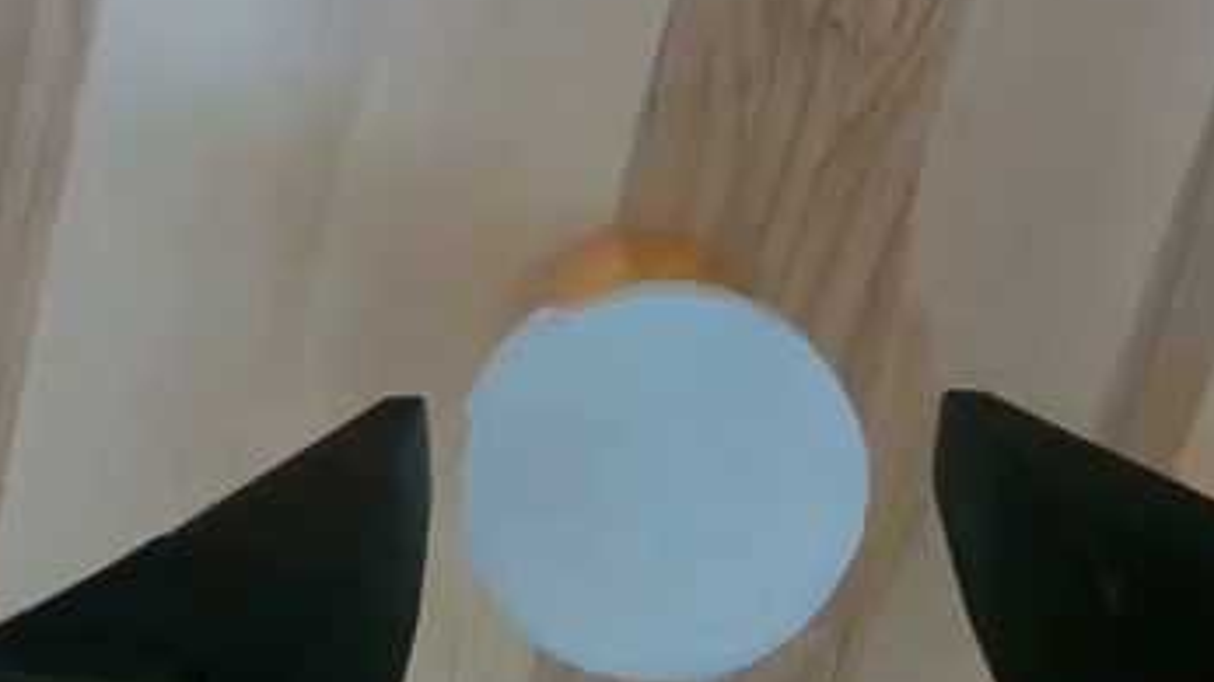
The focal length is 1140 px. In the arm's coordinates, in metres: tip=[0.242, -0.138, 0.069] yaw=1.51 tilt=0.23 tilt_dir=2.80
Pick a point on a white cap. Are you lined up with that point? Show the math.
White cap: at (666, 480)
Spot straight below the gripper: (675, 407)
Error right in the image ≈ -0.002 m
Error up in the image ≈ -0.008 m
Image right, in the arm's axes = (cos(yaw), sin(yaw)) = (cos(1.51), sin(1.51)) = (0.061, 0.998)
Image up, in the arm's axes = (-sin(yaw), cos(yaw)) = (-0.998, 0.061)
Move = error right × image right + error up × image up = -0.002 × (0.061, 0.998) + (-0.008) × (-0.998, 0.061) = (0.008, -0.002) m
New position = tip + move = (0.242, -0.138) + (0.008, -0.002) = (0.250, -0.140) m
Length of the move = √(0.008² + (-0.002)²) = 0.008 m
Lined up (within 0.02 m)? 0.008 < 0.02, so yes
